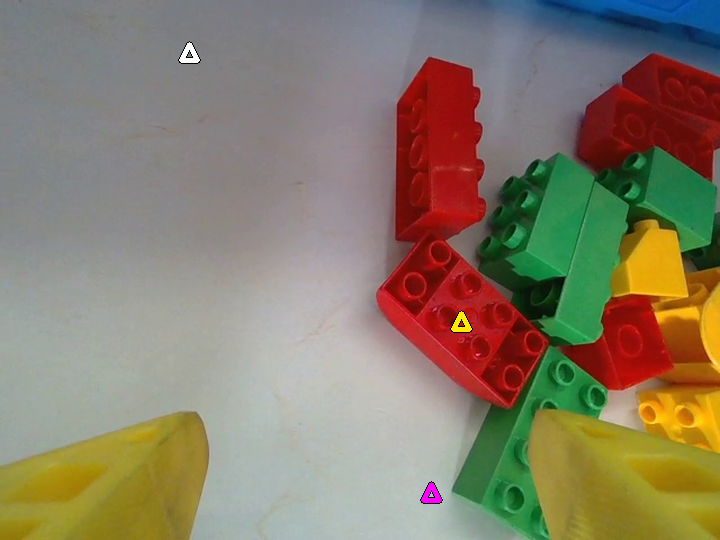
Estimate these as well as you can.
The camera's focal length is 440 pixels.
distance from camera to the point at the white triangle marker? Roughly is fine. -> Depth: 169 millimeters.
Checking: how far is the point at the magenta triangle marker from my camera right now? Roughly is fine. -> The depth is 159 millimeters.
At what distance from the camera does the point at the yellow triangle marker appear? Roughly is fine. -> The camera is 157 millimeters from the point at the yellow triangle marker.
